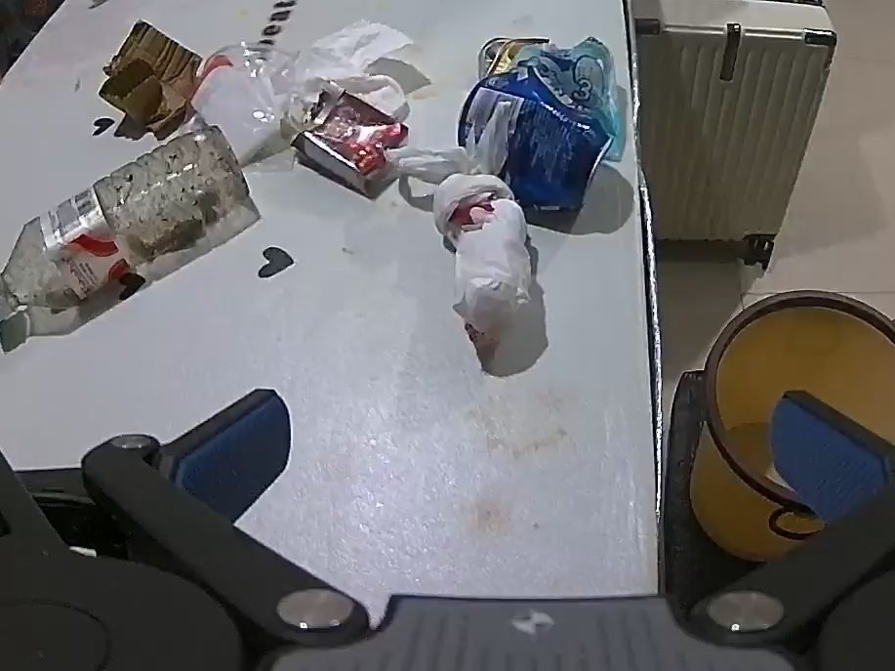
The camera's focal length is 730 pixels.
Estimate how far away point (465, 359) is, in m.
0.429
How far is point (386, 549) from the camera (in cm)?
35.3
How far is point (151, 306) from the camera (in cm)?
45.9
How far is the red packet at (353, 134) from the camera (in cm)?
56.1
